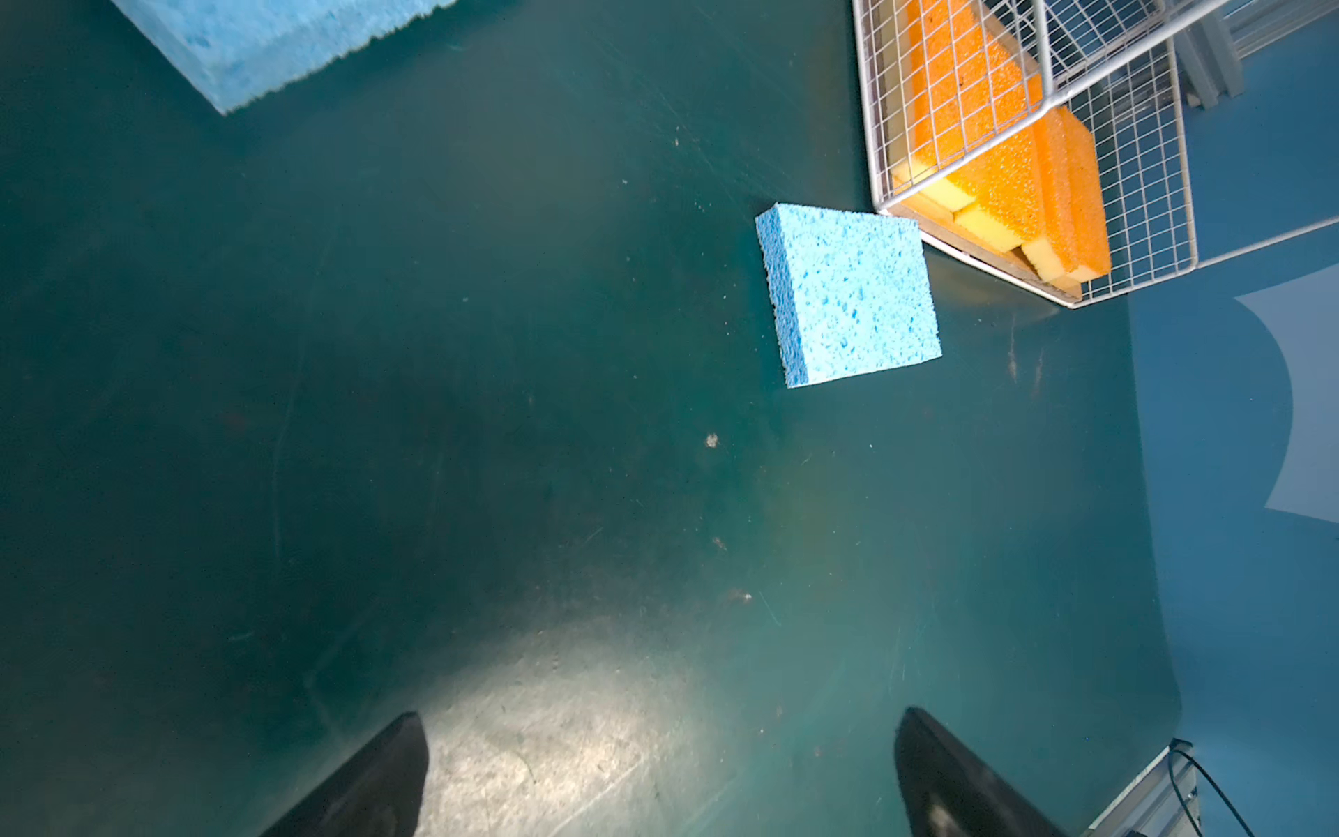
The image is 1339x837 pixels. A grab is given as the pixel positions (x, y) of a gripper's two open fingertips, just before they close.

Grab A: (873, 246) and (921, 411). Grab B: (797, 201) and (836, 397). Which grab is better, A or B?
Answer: B

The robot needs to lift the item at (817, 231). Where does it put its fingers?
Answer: [[821, 205], [880, 383]]

